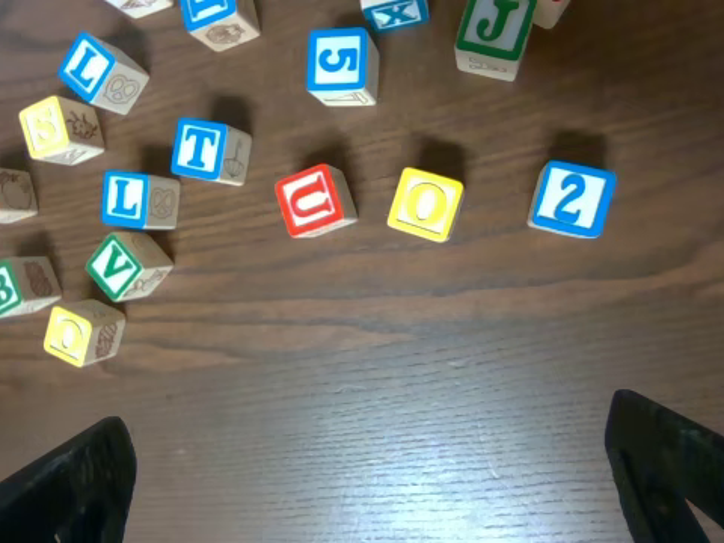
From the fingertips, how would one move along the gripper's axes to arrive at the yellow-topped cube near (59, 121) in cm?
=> left by 17.2; up by 3.2; forward by 21.9
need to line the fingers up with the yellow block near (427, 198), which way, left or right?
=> right
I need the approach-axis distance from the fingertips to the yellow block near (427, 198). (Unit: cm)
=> 15.4
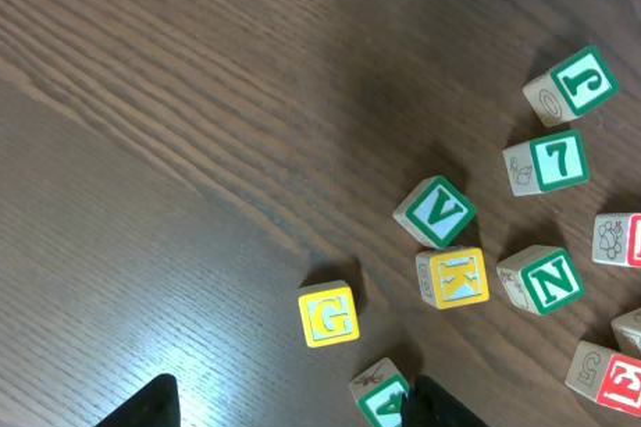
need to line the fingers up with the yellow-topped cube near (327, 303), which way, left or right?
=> right
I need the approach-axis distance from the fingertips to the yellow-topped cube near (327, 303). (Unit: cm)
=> 14.0
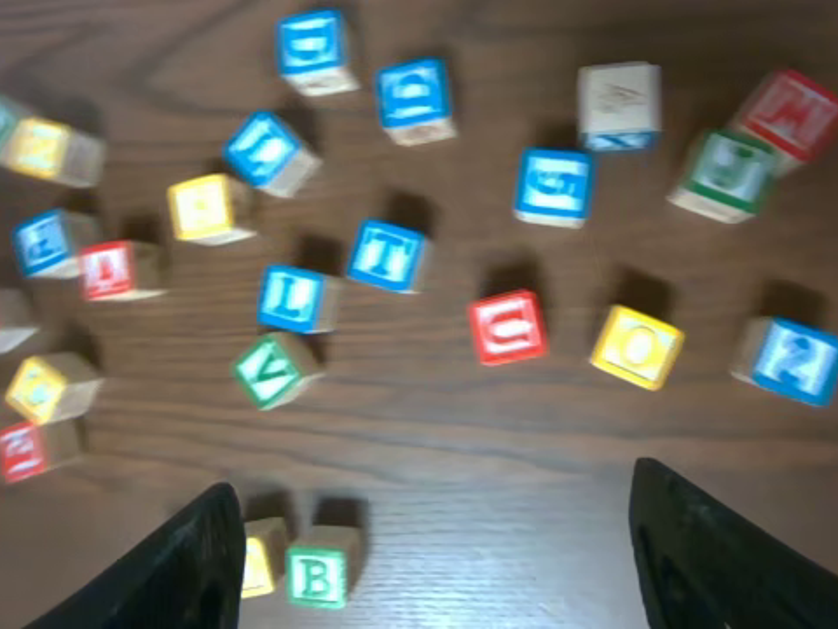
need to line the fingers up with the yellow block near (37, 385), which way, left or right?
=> left
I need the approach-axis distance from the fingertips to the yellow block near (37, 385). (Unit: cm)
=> 20.0
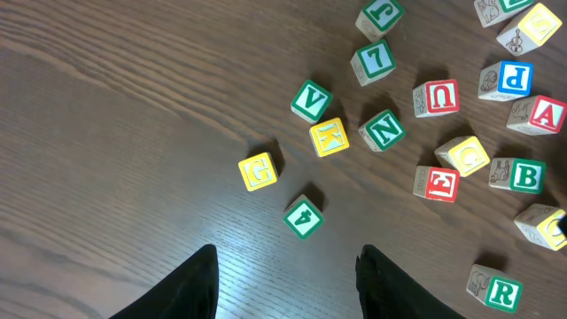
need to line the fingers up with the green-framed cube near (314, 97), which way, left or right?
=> right
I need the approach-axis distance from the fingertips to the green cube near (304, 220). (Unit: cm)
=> 15.0
